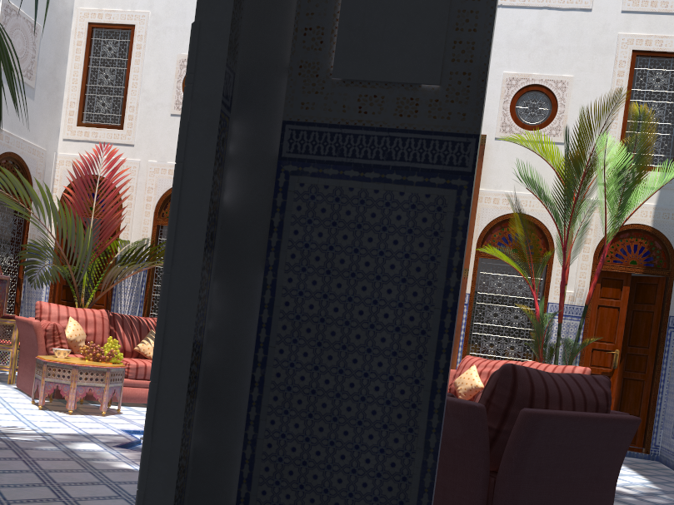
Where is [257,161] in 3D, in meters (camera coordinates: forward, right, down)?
(1.83, -0.19, -0.22)

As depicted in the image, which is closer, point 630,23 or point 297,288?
point 297,288

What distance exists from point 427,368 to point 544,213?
190 inches

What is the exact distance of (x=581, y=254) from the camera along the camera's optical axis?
6130 mm

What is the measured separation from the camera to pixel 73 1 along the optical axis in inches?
285

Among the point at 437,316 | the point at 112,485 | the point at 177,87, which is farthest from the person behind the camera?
the point at 177,87

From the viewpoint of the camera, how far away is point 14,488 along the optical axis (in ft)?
8.38

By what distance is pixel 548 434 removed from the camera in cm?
222

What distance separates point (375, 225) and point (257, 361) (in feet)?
1.41

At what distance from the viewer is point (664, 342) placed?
592cm

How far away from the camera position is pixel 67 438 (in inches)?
144

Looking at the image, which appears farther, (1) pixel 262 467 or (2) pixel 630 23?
(2) pixel 630 23

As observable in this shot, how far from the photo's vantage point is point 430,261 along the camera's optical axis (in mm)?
1715

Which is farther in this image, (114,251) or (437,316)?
(114,251)

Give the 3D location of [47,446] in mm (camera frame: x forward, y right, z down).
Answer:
(3363, -1373, 915)

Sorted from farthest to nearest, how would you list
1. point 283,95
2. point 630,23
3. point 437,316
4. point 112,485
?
point 630,23
point 112,485
point 283,95
point 437,316

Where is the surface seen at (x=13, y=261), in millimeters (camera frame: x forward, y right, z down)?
(6650, -2927, 87)

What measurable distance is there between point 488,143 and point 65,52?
4.01 m

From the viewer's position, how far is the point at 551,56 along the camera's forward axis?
6.40m

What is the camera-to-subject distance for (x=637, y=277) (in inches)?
243

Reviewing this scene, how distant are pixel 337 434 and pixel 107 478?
61.8 inches

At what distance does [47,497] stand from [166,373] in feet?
4.44

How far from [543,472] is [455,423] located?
0.32 metres
